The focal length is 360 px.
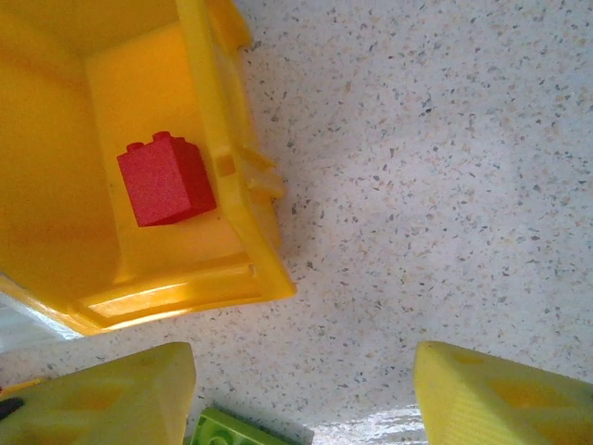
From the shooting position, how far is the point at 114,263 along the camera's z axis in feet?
0.699

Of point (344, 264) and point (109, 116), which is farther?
point (109, 116)

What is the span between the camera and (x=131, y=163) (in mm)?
182

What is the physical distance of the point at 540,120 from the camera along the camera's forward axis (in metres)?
0.176

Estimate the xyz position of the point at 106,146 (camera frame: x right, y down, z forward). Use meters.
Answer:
(-0.119, -0.049, 0.223)

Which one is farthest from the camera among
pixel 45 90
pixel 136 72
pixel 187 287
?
pixel 136 72

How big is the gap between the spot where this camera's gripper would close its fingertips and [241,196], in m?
0.061

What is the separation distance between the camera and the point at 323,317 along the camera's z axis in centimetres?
20.0

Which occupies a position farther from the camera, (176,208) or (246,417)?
(246,417)

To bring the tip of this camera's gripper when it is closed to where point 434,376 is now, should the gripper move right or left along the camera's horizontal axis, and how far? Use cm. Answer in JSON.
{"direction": "right", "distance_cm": 2.9}

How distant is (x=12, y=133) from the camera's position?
16.9 cm

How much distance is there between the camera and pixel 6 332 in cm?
19.6

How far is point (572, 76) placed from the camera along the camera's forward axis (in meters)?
0.173

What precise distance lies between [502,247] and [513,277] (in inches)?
0.61

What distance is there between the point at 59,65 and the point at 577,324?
307 mm

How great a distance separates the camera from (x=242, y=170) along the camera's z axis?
0.130m

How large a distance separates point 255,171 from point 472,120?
0.380 feet

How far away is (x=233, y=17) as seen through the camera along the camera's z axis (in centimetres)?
18.3

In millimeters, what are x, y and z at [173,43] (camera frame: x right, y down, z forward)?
(-74, -109, 214)

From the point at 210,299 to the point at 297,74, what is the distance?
0.427ft

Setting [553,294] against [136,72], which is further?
[136,72]

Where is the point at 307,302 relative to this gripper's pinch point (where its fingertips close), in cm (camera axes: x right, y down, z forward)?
(0.4, 0.8, 10.9)

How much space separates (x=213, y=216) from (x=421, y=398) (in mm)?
152

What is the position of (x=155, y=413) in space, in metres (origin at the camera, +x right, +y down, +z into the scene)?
(-0.028, 0.036, 0.070)

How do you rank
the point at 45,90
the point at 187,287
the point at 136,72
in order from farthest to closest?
the point at 136,72 → the point at 45,90 → the point at 187,287

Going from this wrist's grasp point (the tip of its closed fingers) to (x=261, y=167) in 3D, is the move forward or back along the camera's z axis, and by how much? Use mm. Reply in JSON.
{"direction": "forward", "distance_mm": 67}

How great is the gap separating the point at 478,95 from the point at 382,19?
2.57 inches
